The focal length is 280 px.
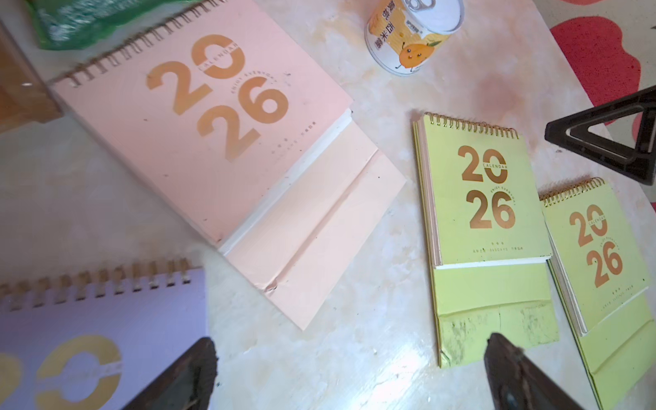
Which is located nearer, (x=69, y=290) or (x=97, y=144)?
(x=69, y=290)

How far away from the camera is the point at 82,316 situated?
164 mm

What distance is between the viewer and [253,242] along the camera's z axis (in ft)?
0.682

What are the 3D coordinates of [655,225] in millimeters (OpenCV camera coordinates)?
(498, 30, 393)

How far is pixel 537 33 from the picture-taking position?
38.8 cm

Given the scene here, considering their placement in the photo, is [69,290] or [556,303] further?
[556,303]

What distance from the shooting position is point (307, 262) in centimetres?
21.8

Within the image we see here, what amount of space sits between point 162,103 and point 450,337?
0.924 ft

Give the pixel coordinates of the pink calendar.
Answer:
(211,127)

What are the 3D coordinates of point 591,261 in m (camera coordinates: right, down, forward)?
(0.306, 0.061, 0.307)

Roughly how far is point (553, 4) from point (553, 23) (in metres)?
0.028

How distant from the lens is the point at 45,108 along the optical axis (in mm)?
162

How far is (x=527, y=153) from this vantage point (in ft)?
1.082

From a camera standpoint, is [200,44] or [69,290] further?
[200,44]

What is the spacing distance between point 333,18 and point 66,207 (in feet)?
0.841

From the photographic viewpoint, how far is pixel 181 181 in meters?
0.186

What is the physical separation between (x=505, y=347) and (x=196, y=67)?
0.775 ft

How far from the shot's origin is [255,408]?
0.190m
